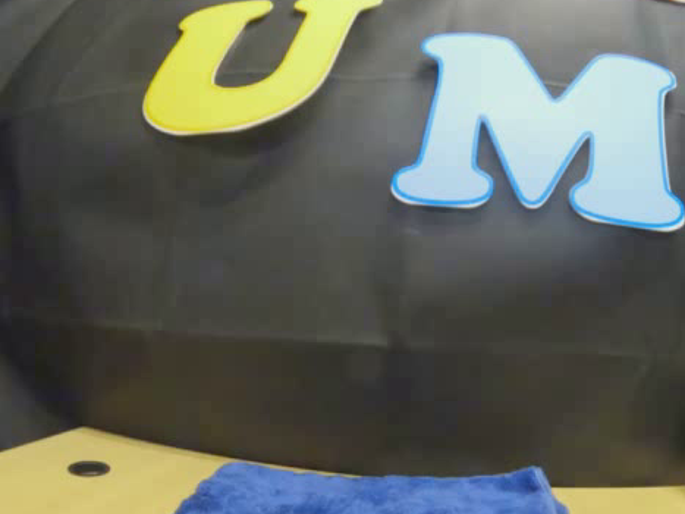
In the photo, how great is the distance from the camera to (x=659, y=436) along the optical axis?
0.507 metres

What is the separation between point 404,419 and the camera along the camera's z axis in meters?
0.584

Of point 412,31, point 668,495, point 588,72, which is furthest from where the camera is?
point 412,31

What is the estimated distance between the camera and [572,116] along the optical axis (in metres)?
0.625

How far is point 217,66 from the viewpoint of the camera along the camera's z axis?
0.706m

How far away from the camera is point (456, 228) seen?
0.613 meters

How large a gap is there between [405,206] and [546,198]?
0.191m

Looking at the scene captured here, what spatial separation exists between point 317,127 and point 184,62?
0.300 meters

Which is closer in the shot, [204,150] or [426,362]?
[426,362]

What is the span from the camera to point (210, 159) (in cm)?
69.4

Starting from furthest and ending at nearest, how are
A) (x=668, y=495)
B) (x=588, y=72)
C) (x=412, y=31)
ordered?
(x=412, y=31) > (x=588, y=72) > (x=668, y=495)

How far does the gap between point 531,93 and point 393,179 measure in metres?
0.261

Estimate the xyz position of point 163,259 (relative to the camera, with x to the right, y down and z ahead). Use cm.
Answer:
(-27.3, -1.0, 67.8)

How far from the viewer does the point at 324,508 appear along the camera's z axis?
0.397 m

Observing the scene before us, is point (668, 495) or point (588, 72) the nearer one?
point (668, 495)

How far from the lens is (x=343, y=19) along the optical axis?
28.15 inches

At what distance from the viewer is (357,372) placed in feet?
1.982

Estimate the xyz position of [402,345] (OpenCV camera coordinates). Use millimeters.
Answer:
(76, 129, 598)

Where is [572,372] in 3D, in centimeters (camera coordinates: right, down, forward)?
(29.8, 16.9, 54.9)

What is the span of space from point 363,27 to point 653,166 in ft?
1.772

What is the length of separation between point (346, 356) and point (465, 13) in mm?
664

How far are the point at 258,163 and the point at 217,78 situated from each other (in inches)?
7.97

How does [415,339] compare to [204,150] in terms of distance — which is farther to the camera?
[204,150]
